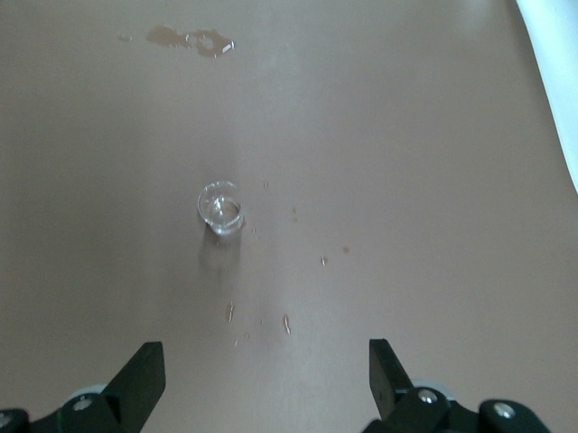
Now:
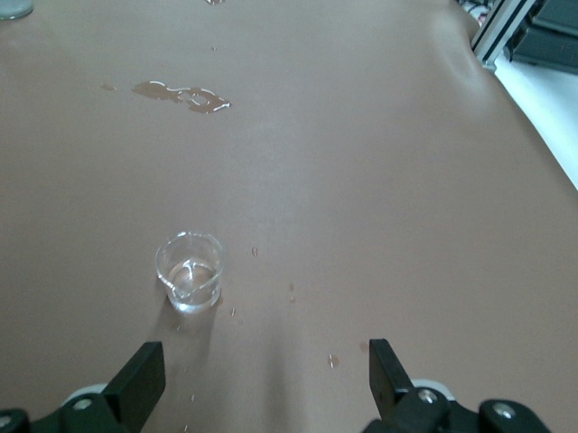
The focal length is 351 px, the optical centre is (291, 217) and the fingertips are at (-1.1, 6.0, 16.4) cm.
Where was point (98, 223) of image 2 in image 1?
[147, 171]
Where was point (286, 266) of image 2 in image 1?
[290, 195]
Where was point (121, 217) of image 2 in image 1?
[163, 165]
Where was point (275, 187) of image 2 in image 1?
[278, 127]
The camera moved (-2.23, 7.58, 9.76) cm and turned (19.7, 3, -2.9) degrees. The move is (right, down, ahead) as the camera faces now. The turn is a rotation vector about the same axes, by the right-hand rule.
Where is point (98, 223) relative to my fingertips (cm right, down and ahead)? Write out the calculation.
Same point in image 1: (147, 171)
Lens distortion: small
Corrected for the turn = (147, 171) rotated by (-19.7, -3, 2.9) degrees = (123, 285)
Disparity in y = 285 − 223 = 62 px
Pixels from centre = 285 − 217 = 68 px
Depth = (focal length × move down − pixels from centre × move ahead) ÷ disparity = (351 × 7.58 − 68 × 9.76) ÷ 62 = (2660.58 − 663.68) ÷ 62 = 1996.9 ÷ 62 = 32.2 cm
Right of the camera = (x − centre x) × depth ÷ focal length = (98 − 291) × 32.2 ÷ 351 = -17.7 cm
Down from the camera = (y − centre y) × depth ÷ focal length = (223 − 217) × 32.2 ÷ 351 = 0.6 cm
From the fingertips = (right, down, depth) − fingertips = (-17.7, 0.6, 32.2) − (-1.1, 6.0, 16.4) = (-16.6, -5.4, 15.8) cm
Would the fingertips close on that exact spot? no
